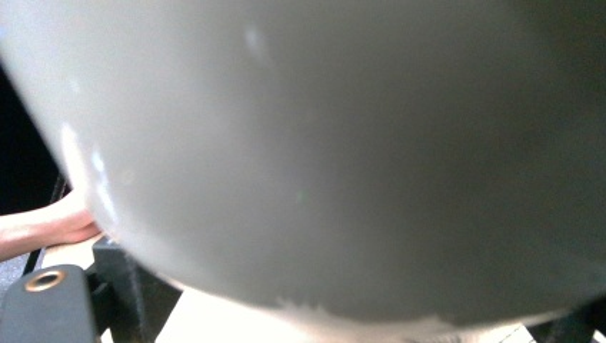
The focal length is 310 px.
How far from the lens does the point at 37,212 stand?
14.62 inches

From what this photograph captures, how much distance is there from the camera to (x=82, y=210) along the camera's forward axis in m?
0.379
